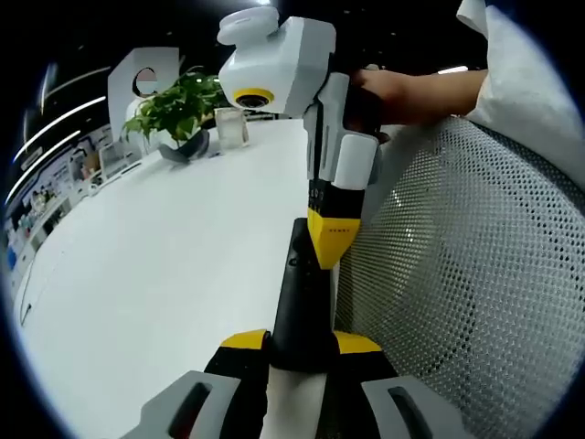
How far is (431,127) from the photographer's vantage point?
127mm

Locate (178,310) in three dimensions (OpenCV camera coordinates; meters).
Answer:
(-0.108, 0.066, 0.135)

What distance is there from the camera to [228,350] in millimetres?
77

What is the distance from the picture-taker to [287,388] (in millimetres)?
95

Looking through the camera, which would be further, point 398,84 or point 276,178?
point 276,178

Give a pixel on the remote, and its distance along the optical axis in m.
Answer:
(302,302), 0.118 m

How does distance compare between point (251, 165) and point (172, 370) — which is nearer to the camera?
point (172, 370)

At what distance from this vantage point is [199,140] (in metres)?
0.491

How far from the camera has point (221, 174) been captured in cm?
37.3

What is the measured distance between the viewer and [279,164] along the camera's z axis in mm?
403

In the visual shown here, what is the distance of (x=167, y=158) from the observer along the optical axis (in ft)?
1.398

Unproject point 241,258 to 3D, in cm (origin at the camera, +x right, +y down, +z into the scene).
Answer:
(-6.0, 2.3, 18.5)

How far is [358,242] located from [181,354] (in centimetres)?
19.0

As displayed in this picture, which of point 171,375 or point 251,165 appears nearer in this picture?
point 171,375

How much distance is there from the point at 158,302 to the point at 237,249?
10.1 cm

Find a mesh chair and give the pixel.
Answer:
(475, 274)

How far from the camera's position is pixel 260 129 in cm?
89.4

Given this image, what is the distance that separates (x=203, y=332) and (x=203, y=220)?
0.161 metres

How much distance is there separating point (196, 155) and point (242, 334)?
0.583m
